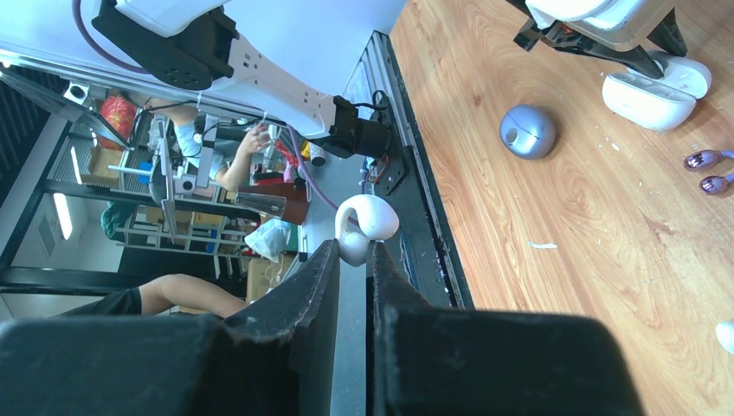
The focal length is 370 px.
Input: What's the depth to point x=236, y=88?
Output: It's roughly 442 mm from the lens.
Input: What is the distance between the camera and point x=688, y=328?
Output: Point x=688, y=328 sits about 244 mm away.
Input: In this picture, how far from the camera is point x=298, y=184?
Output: Estimated at 1101 mm.
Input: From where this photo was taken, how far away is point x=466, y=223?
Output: Point x=466, y=223 sits about 457 mm away.
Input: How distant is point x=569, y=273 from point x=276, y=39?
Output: 751 mm or so.
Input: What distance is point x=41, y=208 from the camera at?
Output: 3881 mm or so.
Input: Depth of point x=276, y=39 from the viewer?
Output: Its depth is about 818 mm.
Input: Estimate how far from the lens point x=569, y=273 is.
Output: Roughly 325 mm.
